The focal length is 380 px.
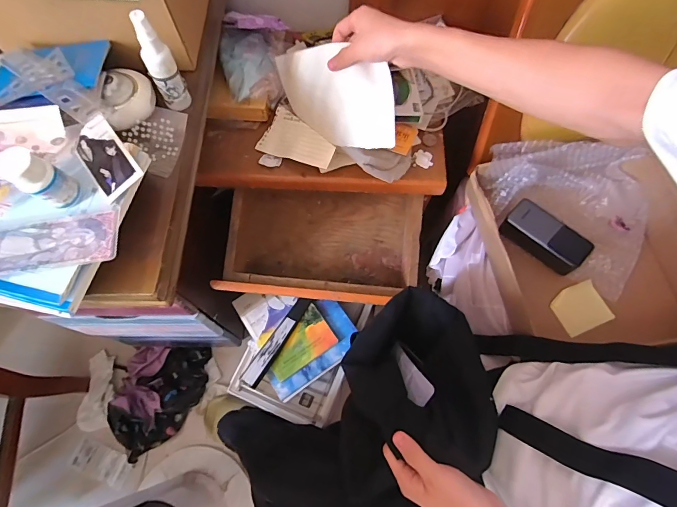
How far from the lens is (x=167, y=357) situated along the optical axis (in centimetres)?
104.0

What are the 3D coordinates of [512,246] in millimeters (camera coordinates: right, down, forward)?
(305, -12, 656)

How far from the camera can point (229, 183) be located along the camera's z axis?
64.3cm

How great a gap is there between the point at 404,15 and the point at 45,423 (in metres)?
1.54

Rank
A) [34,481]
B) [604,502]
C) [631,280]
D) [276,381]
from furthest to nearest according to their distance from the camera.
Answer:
[34,481] > [276,381] > [631,280] > [604,502]

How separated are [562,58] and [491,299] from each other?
1.237 ft

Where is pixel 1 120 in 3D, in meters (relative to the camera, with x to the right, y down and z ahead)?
(-0.342, -0.135, 0.385)

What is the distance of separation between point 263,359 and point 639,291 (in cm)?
68.0

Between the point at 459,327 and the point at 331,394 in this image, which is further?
the point at 331,394

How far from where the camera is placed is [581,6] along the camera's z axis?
0.55 m

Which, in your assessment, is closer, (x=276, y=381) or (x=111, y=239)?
(x=111, y=239)

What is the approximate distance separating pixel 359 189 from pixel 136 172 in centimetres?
35.5

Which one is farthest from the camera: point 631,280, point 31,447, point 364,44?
point 31,447

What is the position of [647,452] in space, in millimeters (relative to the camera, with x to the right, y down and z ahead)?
(284, 183, 343)

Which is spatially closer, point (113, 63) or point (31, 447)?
point (113, 63)

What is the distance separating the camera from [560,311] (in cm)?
61.1

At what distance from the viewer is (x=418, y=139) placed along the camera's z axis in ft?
2.17

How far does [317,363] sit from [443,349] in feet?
1.21

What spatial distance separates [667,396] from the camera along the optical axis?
14.81 inches

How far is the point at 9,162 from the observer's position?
0.33 m

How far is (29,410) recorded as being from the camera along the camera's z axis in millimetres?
1206

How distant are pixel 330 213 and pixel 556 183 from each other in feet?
1.39

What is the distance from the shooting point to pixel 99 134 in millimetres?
392
